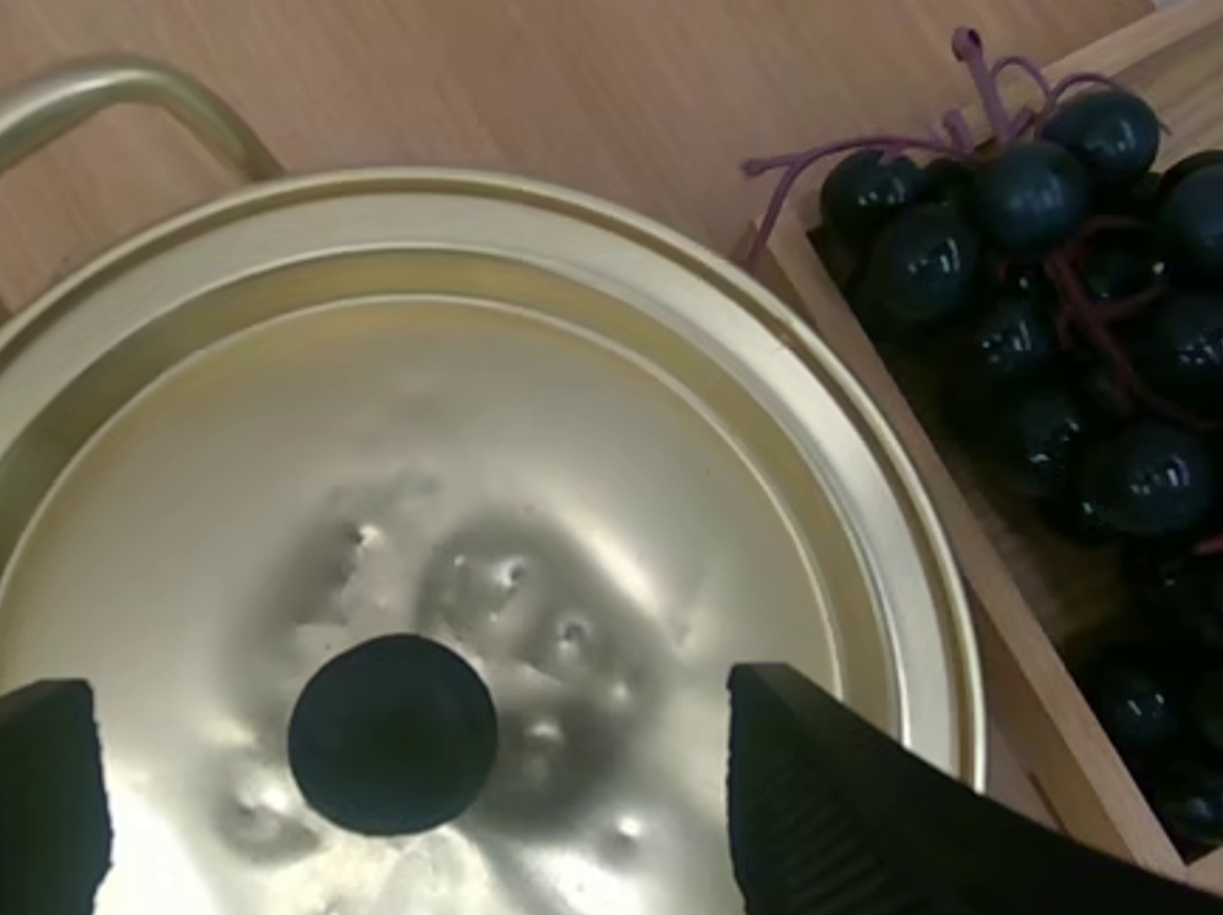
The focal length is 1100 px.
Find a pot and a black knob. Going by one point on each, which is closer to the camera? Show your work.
Pot: at (46, 122), depth ≈ 15.9 cm
Black knob: at (391, 735), depth ≈ 13.6 cm
Comparison: 13.6 < 15.9
Closer: black knob
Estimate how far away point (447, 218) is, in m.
0.173
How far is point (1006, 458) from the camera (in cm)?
21.0
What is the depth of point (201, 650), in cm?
16.5
